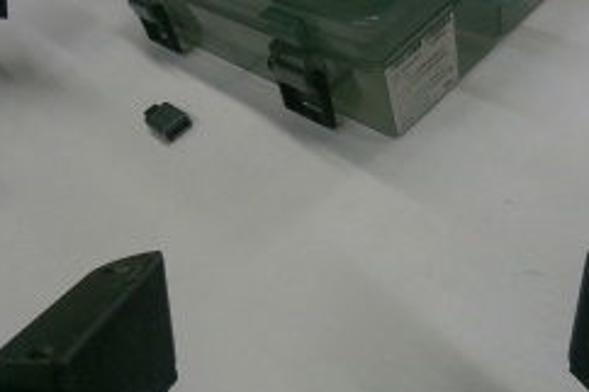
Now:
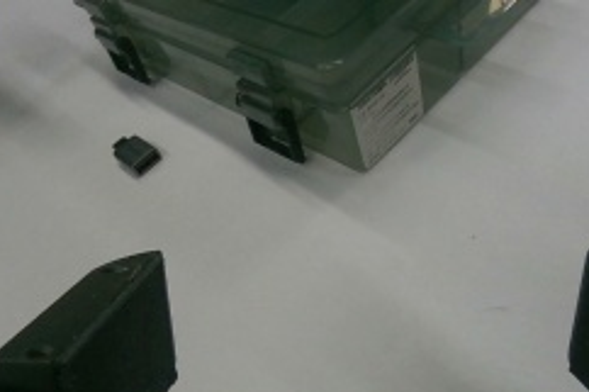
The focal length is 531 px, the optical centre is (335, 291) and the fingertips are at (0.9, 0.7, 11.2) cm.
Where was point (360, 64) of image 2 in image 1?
[397, 20]
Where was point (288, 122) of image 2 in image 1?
[320, 85]
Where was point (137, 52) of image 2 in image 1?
[170, 20]
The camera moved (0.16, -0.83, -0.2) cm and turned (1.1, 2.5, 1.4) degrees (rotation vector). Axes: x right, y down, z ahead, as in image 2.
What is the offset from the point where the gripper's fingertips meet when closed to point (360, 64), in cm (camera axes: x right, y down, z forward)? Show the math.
Same point in image 1: (397, 20)
Lens distortion: small
Corrected for the turn = (397, 20) rotated by (-1.1, -2.5, -1.4) degrees = (367, 33)
Shift in y = 33 - 64 = -31 px
Pixels from centre = 33 - 291 = -258 px
Depth = (focal length * move down - pixels from centre * move ahead) / shift = (531 * (-0.83) - (-258) * (-0.2)) / (-31) = (-440.73 - 51.6) / (-31) = -492.33 / (-31) = 15.9 cm
Right of the camera = (x - centre x) * depth / focal length = (360 - 335) * 15.9 / 531 = 0.7 cm
Down from the camera = (y - centre y) * depth / focal length = (64 - 291) * 15.9 / 531 = -6.8 cm
Offset = (right, down, depth) - fingertips = (0.7, -6.8, 15.9) - (0.9, 0.7, 11.2) = (-0.2, -7.5, 4.7) cm
Between the fingers? no
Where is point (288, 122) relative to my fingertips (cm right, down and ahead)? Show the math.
Same point in image 1: (320, 85)
Lens distortion: small
Corrected for the turn = (320, 85) rotated by (-1.1, -2.5, -1.4) degrees = (292, 97)
Shift in y = 97 - 122 = -25 px
Pixels from centre = 97 - 291 = -194 px
Depth = (focal length * move down - pixels from centre * move ahead) / shift = (531 * (-0.83) - (-194) * (-0.2)) / (-25) = (-440.73 - 38.8) / (-25) = -479.53 / (-25) = 19.2 cm
Right of the camera = (x - centre x) * depth / focal length = (288 - 335) * 19.2 / 531 = -1.7 cm
Down from the camera = (y - centre y) * depth / focal length = (122 - 291) * 19.2 / 531 = -6.1 cm
Offset = (right, down, depth) - fingertips = (-1.7, -6.1, 19.2) - (0.9, 0.7, 11.2) = (-2.6, -6.8, 8.0) cm
Between the fingers? no
